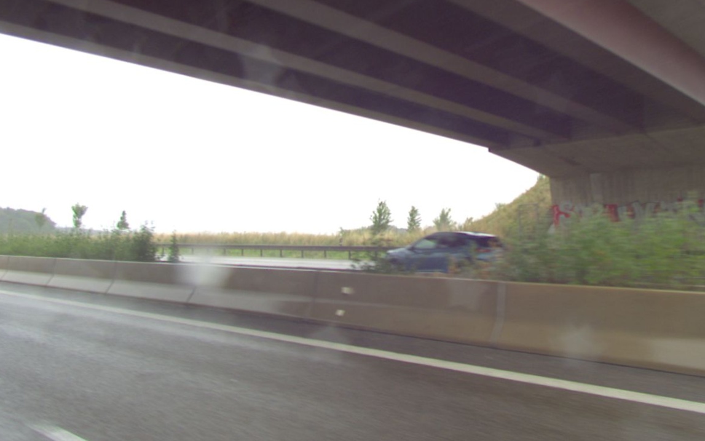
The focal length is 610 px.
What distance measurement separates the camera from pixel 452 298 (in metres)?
8.18

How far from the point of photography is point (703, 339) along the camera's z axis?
602 centimetres

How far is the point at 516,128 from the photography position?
75.1 feet

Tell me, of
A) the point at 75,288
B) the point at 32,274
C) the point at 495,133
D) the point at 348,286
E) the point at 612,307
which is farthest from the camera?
the point at 495,133

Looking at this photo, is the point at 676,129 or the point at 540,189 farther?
the point at 540,189

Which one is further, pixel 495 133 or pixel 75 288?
pixel 495 133

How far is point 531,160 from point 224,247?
26.7m

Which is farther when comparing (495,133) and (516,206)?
(516,206)

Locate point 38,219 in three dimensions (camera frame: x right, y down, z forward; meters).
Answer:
(-39.72, -0.12, 79.88)

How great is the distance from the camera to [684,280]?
277 inches

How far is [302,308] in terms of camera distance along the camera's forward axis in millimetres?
10065

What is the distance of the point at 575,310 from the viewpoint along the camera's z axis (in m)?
6.98

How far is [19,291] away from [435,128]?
15.0 metres

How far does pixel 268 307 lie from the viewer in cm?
1063

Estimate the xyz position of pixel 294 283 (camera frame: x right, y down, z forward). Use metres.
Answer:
(-0.97, 1.02, 10.37)

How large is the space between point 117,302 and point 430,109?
38.8 feet

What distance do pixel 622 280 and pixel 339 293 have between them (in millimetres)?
4178

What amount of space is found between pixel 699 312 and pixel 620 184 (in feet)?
81.2

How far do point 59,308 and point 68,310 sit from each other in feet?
1.37

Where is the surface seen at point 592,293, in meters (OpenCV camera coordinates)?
(2.76, 0.82, 6.88)

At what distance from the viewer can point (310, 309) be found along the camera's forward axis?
9.99 meters

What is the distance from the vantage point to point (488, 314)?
25.6 ft

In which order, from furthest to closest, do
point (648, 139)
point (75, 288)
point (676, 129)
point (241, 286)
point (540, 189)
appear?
point (540, 189) → point (648, 139) → point (676, 129) → point (75, 288) → point (241, 286)
